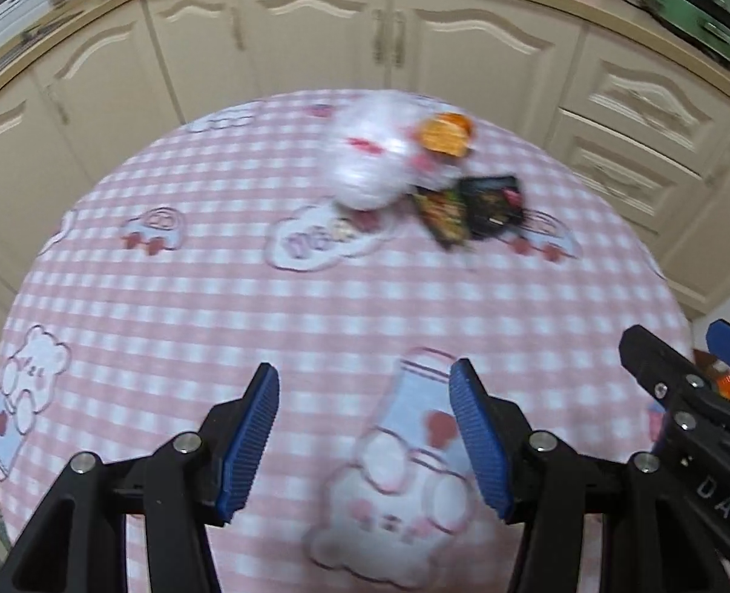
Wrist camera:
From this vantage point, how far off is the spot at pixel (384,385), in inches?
8.0

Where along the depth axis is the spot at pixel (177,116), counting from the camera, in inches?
45.1

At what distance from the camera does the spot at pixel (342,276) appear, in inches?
9.4

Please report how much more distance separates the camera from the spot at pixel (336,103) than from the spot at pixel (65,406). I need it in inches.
5.9

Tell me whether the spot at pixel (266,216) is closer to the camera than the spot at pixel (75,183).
Yes

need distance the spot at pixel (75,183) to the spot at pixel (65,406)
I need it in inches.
39.9

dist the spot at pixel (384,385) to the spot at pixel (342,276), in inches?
3.0

